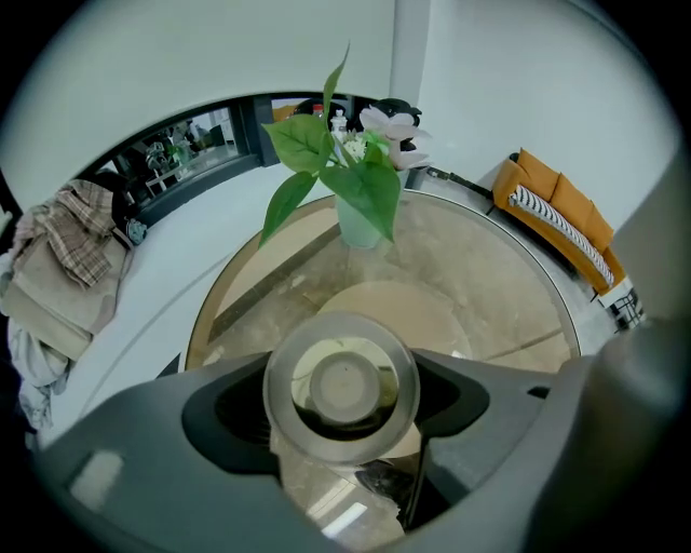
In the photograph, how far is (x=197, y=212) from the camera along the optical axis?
0.39 m

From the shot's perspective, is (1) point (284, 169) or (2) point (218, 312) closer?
(2) point (218, 312)

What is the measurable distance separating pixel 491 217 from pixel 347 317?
1.84 m

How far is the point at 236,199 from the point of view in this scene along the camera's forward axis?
0.43m

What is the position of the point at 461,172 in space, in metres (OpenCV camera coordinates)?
(1.395, -1.182, 1.491)

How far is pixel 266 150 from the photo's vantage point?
1.718ft

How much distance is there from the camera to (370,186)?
4.22 inches

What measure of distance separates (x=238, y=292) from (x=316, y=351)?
0.529ft

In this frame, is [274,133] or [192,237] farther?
[192,237]

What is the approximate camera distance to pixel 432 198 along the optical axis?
322 mm

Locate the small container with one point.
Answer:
[341, 388]

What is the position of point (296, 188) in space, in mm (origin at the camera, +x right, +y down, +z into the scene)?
(-40, -72, 129)

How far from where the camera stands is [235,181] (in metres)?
0.50

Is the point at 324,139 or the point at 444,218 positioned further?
the point at 444,218

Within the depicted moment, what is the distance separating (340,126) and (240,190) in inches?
22.14

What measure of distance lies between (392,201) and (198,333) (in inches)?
8.89

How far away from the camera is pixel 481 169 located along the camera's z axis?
1336 millimetres

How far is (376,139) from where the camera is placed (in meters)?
0.10
